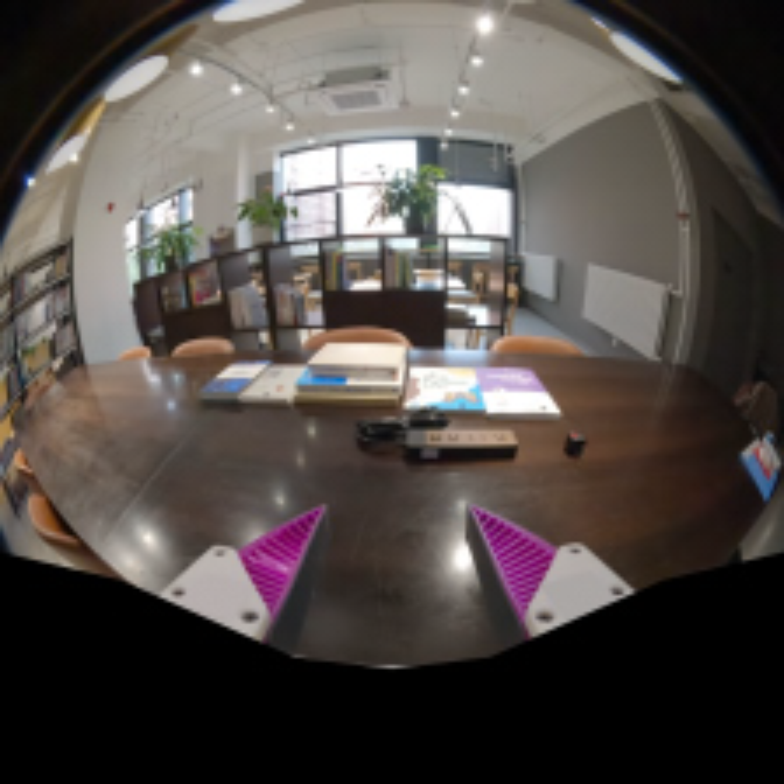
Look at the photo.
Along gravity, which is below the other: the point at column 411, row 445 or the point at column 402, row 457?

the point at column 402, row 457

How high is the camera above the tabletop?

approximately 37.9 centimeters

